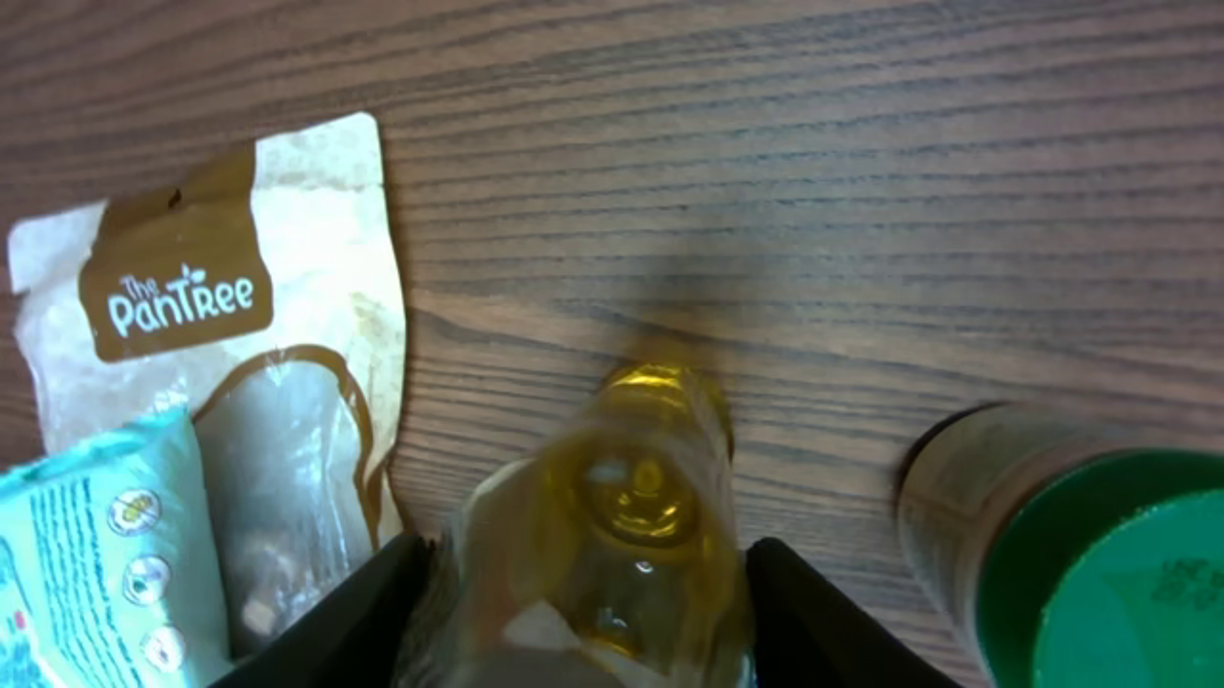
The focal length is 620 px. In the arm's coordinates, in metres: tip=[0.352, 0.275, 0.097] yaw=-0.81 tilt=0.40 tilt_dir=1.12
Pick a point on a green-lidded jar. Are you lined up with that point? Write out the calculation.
Green-lidded jar: pixel (1064, 518)
Going straight down, the gripper lands at: (656, 433)
Gap right in the image ≈ 0.079 m
Gap up in the image ≈ 0.002 m
Image right, in the arm's axes = (cos(yaw), sin(yaw)) = (cos(-0.81), sin(-0.81)) = (0.689, -0.724)
Image up, in the arm's axes = (-sin(yaw), cos(yaw)) = (0.724, 0.689)
Move = gap right · image right + gap up · image up = 0.079 · (0.689, -0.724) + 0.002 · (0.724, 0.689) = (0.056, -0.056) m
New position = tip + move = (0.352, 0.275) + (0.056, -0.056) = (0.408, 0.219) m
Length of the move = √(0.056² + (-0.056)²) = 0.079 m
Lined up (within 0.02 m)? 0.079 ≥ 0.02, so no
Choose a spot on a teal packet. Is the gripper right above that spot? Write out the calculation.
Teal packet: pixel (111, 601)
Going straight down, the gripper lands at: (656, 433)
Gap right in the image ≈ -0.142 m
Gap up in the image ≈ -0.039 m
Image right, in the arm's axes = (cos(yaw), sin(yaw)) = (cos(-0.81), sin(-0.81)) = (0.689, -0.724)
Image up, in the arm's axes = (-sin(yaw), cos(yaw)) = (0.724, 0.689)
Move = gap right · image right + gap up · image up = -0.142 · (0.689, -0.724) + (-0.039) · (0.724, 0.689) = (-0.126, 0.076) m
New position = tip + move = (0.352, 0.275) + (-0.126, 0.076) = (0.226, 0.351) m
Length of the move = √((-0.126)² + 0.076²) = 0.147 m
Lined up (within 0.02 m)? 0.147 ≥ 0.02, so no
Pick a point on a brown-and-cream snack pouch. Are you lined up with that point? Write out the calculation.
Brown-and-cream snack pouch: pixel (211, 285)
Going straight down, the gripper lands at: (656, 433)
Gap right in the image ≈ -0.147 m
Gap up in the image ≈ 0.047 m
Image right, in the arm's axes = (cos(yaw), sin(yaw)) = (cos(-0.81), sin(-0.81)) = (0.689, -0.724)
Image up, in the arm's axes = (-sin(yaw), cos(yaw)) = (0.724, 0.689)
Move = gap right · image right + gap up · image up = -0.147 · (0.689, -0.724) + 0.047 · (0.724, 0.689) = (-0.067, 0.139) m
New position = tip + move = (0.352, 0.275) + (-0.067, 0.139) = (0.285, 0.414) m
Length of the move = √((-0.067)² + 0.139²) = 0.154 m
Lined up (within 0.02 m)? 0.154 ≥ 0.02, so no
